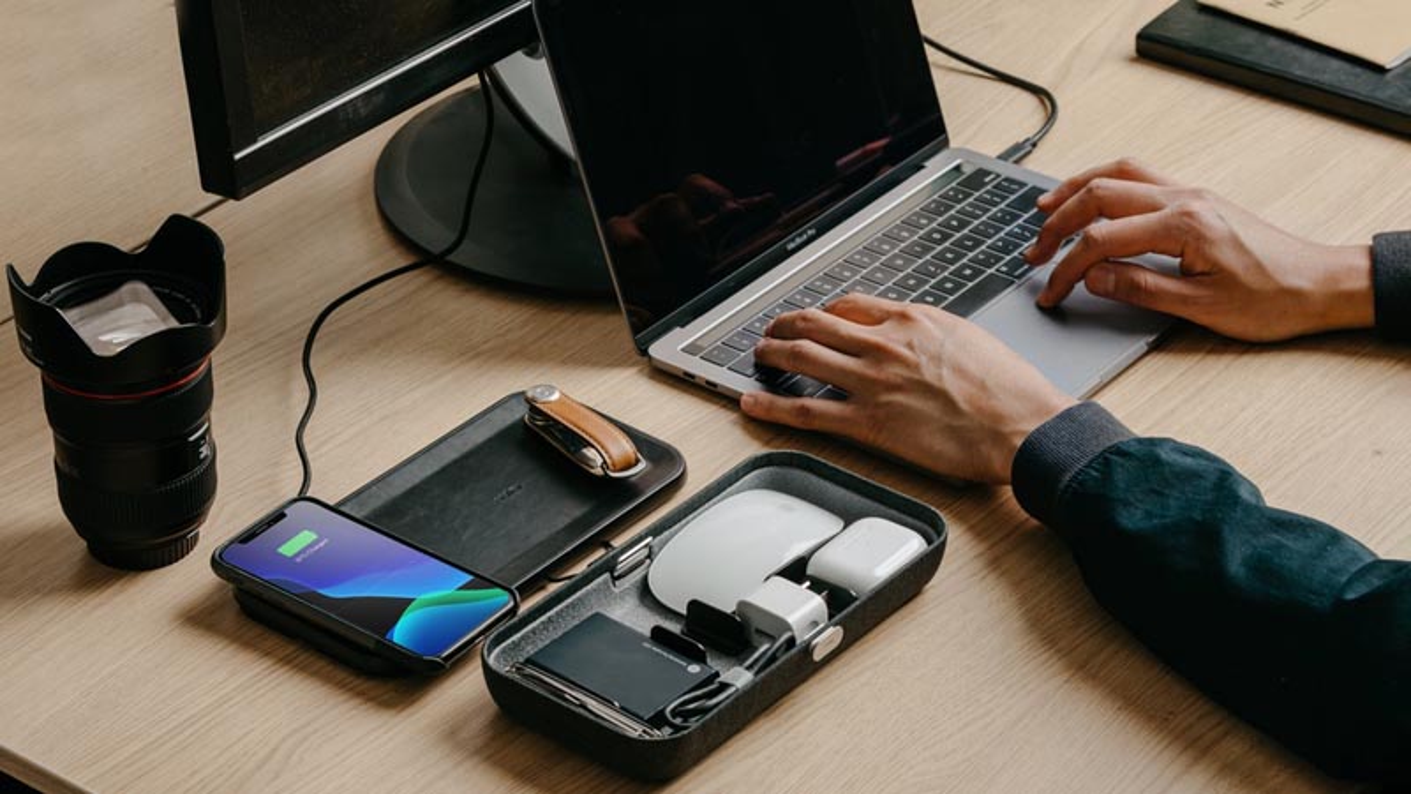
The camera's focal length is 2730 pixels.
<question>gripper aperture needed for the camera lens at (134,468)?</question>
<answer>The camera lens at (134,468): about 0.09 meters.</answer>
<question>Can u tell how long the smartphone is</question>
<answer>It measures roughly 0.14 meters.</answer>
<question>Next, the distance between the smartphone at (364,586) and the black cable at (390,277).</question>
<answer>Close to 0.30 meters.</answer>
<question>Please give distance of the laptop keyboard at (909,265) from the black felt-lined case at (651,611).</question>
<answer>Roughly 0.33 meters.</answer>
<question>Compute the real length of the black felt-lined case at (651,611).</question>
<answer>0.22 meters end to end.</answer>
